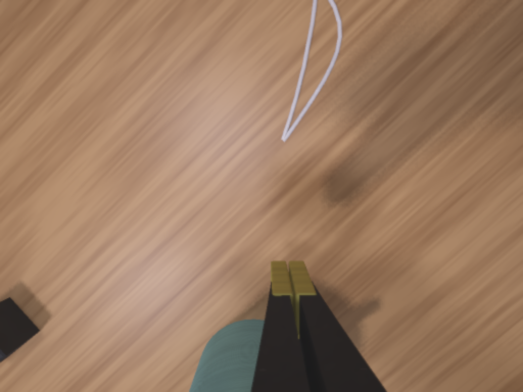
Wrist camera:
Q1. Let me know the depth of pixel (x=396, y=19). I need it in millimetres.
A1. The depth is 229 millimetres.

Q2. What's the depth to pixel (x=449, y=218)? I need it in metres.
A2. 0.24 metres from the camera.

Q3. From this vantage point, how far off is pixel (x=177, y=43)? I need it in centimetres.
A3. Pixel (x=177, y=43) sits about 23 centimetres away.

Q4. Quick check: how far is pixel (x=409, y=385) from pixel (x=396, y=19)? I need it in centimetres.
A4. Roughly 28 centimetres in a straight line.

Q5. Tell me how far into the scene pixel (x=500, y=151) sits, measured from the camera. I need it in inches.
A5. 9 inches, roughly.

